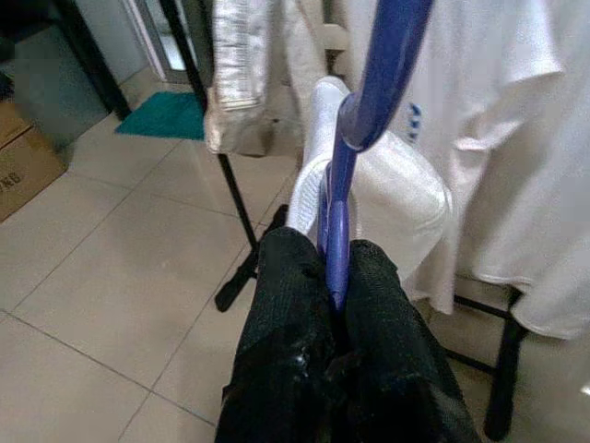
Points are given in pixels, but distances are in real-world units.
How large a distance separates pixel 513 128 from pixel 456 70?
8.8 cm

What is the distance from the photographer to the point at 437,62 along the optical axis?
0.374 metres

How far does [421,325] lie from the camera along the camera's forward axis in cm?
6.9

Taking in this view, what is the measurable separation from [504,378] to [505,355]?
0.051 meters

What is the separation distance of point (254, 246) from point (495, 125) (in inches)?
30.24

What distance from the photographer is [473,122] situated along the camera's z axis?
1.231ft

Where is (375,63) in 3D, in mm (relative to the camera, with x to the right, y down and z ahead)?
(13, -24, 58)

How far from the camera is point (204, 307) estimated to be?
1018mm

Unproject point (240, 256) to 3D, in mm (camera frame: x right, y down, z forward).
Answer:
(-160, 121, 1127)

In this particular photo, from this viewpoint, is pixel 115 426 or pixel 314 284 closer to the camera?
pixel 314 284

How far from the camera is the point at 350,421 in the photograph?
0.062 metres

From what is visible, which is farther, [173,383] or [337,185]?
[173,383]

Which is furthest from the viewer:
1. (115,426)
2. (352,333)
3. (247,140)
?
(115,426)

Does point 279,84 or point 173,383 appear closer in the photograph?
point 279,84

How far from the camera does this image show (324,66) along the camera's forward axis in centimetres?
47.7

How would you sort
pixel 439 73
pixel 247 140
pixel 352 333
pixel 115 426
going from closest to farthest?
pixel 352 333 → pixel 439 73 → pixel 247 140 → pixel 115 426

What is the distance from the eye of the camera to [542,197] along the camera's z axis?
433 millimetres

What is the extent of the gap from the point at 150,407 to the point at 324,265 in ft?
3.161

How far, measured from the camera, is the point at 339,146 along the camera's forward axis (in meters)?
0.075

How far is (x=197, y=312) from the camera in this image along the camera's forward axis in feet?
3.321

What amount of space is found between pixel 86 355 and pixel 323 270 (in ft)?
3.687

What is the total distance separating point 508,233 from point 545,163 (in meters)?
0.122

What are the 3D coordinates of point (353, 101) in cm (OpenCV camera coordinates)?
(1.0, -2.0, 6.4)
